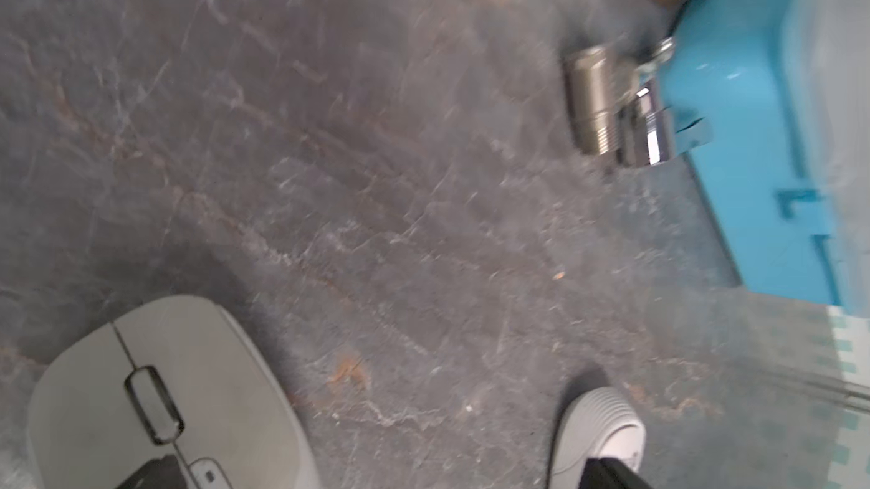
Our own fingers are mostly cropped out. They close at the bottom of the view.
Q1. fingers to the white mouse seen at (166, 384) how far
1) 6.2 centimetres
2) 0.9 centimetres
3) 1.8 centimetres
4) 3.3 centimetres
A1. 1)

